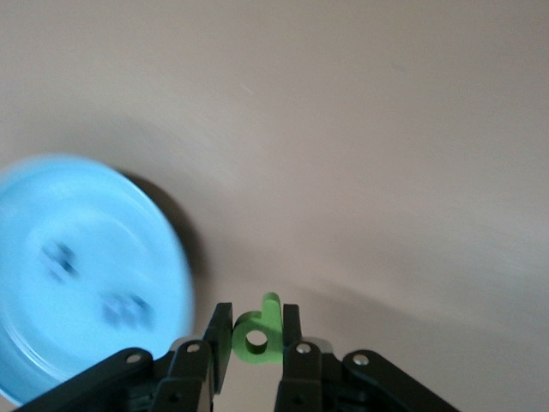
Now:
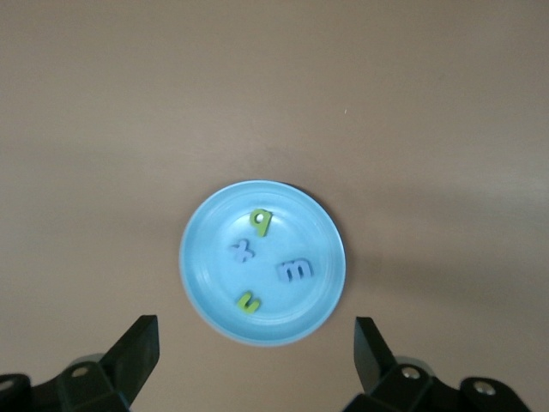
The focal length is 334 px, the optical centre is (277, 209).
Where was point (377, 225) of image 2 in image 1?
[257, 272]
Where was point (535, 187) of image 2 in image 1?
[508, 270]
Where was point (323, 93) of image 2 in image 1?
[221, 54]
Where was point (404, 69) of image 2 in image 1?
[345, 44]
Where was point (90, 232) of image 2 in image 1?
out of view
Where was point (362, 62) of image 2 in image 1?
[286, 20]
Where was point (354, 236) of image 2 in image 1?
[221, 281]
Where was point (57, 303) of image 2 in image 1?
out of view
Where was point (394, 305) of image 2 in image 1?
[258, 401]
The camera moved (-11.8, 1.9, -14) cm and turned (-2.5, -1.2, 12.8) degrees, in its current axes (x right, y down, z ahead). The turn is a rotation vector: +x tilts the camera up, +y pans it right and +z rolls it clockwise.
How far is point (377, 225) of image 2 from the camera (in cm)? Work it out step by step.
Same point in image 1: (257, 272)
Lens distortion: small
With the camera's turn undone = (257, 272) rotated by (2.5, 1.2, -12.8) degrees = (277, 259)
Shift in x = 277 - 377 = -100 px
Pixels from centre = 277 - 277 = 0 px
Depth = (focal length × move right - pixels from centre × move ahead) / shift = (334 × (-11.8) - 0 × (-14)) / (-100) = (-3941.2 - 0) / (-100) = -3941.2 / (-100) = 39.4 cm
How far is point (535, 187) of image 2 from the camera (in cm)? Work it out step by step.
Same point in image 1: (508, 270)
Lens distortion: small
With the camera's turn undone = (508, 270) rotated by (2.5, 1.2, -12.8) degrees = (524, 202)
Shift in y = 202 - 187 = 15 px
Pixels from centre = 202 - 209 = -7 px
Depth = (focal length × move down - pixels from centre × move ahead) / shift = (334 × 1.9 - (-7) × (-14)) / 15 = (634.6 - 98) / 15 = 536.6 / 15 = 35.8 cm
